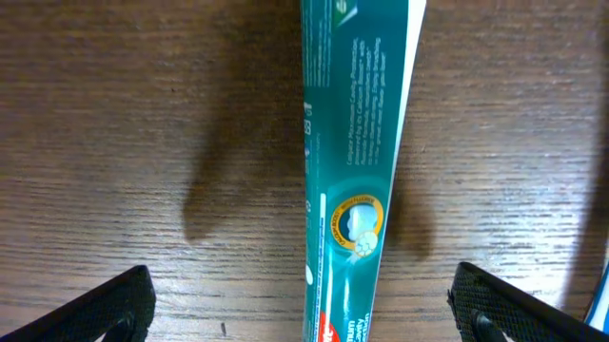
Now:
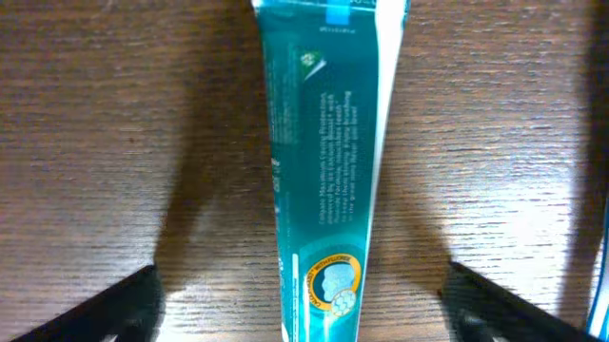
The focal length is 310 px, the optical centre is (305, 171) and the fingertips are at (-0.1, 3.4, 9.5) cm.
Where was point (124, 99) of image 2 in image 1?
[167, 50]
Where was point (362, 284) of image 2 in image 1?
[383, 230]
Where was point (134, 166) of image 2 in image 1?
[174, 115]
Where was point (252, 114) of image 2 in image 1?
[285, 66]
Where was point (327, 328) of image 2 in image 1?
[350, 267]
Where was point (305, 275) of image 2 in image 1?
[331, 214]
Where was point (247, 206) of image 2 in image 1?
[276, 156]
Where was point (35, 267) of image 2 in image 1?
[82, 211]
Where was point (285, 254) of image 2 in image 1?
[314, 195]
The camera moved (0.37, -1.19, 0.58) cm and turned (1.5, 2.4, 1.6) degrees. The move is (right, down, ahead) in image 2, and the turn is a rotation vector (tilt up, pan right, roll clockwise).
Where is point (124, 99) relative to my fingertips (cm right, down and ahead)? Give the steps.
In image 1: (167, 50)
Lens distortion: small
Corrected for the turn = (167, 50) rotated by (-1.5, -2.4, -1.6) degrees = (149, 61)
Shift in y = 61 - 99 = -38 px
Pixels from centre = 61 - 171 = -110 px
Depth = (focal length * move down - pixels from centre * move ahead) / shift = (310 * (-1.19) - (-110) * 0.58) / (-38) = (-368.9 - (-63.8)) / (-38) = -305.1 / (-38) = 8.0 cm
Right of the camera = (x - centre x) * depth / focal length = (124 - 305) * 8.0 / 310 = -4.7 cm
Down from the camera = (y - centre y) * depth / focal length = (99 - 171) * 8.0 / 310 = -1.9 cm
Offset = (right, down, depth) - fingertips = (-4.7, -1.9, 8.0) - (-0.1, 3.4, 9.5) = (-4.6, -5.3, -1.5) cm
Is that point where the fingertips would close? no
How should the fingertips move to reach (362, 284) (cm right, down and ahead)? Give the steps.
In image 1: (383, 230)
Lens distortion: small
Corrected for the turn = (383, 230) rotated by (-1.5, -2.4, -1.6) degrees = (371, 236)
Shift in y = 236 - 284 = -48 px
Pixels from centre = 236 - 171 = 65 px
Depth = (focal length * move down - pixels from centre * move ahead) / shift = (310 * (-1.19) - 65 * 0.58) / (-48) = (-368.9 - 37.7) / (-48) = -406.6 / (-48) = 8.5 cm
Right of the camera = (x - centre x) * depth / focal length = (362 - 305) * 8.5 / 310 = 1.6 cm
Down from the camera = (y - centre y) * depth / focal length = (284 - 171) * 8.5 / 310 = 3.1 cm
Offset = (right, down, depth) - fingertips = (1.6, 3.1, 8.5) - (-0.1, 3.4, 9.5) = (1.7, -0.3, -1.0) cm
Is that point where the fingertips would close? yes
